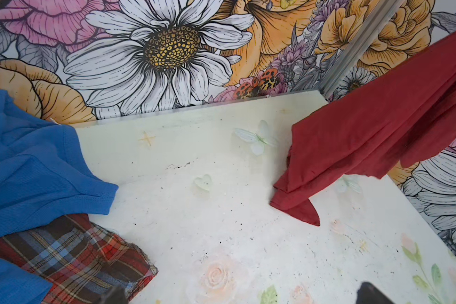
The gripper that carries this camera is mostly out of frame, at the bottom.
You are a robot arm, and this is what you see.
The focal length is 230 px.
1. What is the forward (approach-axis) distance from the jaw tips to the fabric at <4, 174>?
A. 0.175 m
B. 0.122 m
A
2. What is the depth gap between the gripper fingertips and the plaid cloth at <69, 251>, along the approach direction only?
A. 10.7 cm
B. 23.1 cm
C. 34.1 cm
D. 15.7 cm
D
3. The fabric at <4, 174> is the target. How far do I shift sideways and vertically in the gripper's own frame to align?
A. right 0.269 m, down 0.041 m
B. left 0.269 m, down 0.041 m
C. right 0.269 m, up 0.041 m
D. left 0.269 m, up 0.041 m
B
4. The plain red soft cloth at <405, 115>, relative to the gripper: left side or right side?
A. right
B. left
A
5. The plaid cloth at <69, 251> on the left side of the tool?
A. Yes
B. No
A
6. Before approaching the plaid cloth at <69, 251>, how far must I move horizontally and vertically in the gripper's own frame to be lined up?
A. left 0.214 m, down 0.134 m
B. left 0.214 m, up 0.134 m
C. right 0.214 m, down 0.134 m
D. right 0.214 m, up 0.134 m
A
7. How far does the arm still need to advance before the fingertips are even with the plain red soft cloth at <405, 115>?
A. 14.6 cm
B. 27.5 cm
B
